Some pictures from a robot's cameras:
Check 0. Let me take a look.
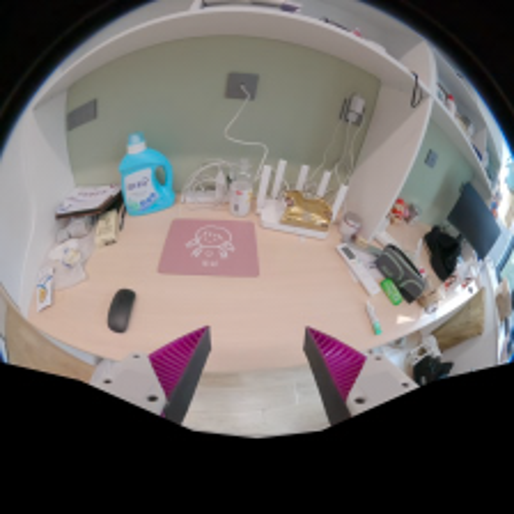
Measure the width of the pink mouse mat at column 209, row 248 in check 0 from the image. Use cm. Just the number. 25.9
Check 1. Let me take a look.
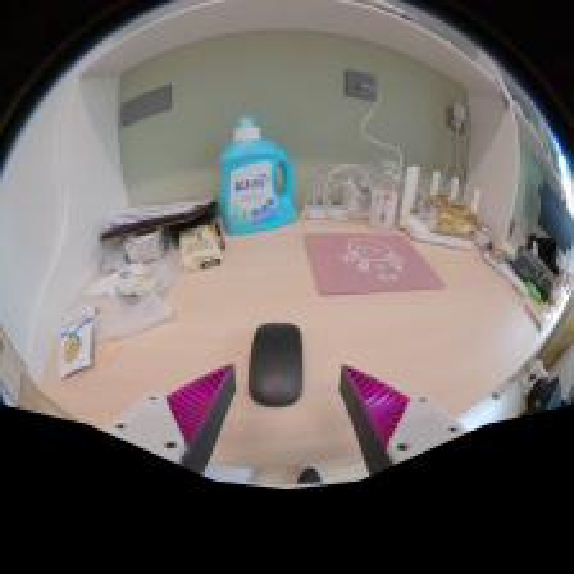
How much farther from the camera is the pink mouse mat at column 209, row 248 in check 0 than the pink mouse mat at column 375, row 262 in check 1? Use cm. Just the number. 12.0
